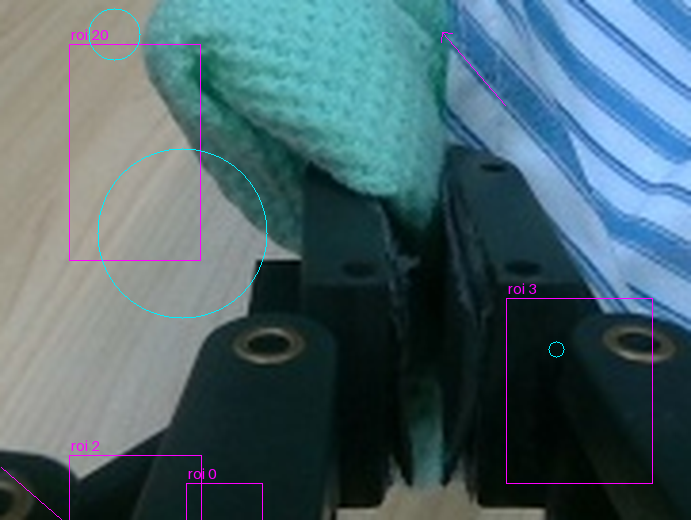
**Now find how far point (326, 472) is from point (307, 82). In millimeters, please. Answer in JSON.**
{"estimate_mm": 48}

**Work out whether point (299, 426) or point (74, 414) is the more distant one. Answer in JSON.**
{"estimate": "point (74, 414)"}

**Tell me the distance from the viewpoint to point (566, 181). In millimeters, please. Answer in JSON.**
{"estimate_mm": 110}

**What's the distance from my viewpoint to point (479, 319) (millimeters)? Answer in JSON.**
{"estimate_mm": 82}

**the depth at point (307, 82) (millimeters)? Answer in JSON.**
{"estimate_mm": 94}

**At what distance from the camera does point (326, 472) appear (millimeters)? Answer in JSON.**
{"estimate_mm": 61}

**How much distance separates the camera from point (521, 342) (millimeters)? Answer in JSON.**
{"estimate_mm": 79}

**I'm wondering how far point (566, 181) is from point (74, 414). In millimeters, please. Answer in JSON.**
{"estimate_mm": 170}

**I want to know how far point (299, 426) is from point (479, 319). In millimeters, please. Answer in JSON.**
{"estimate_mm": 25}

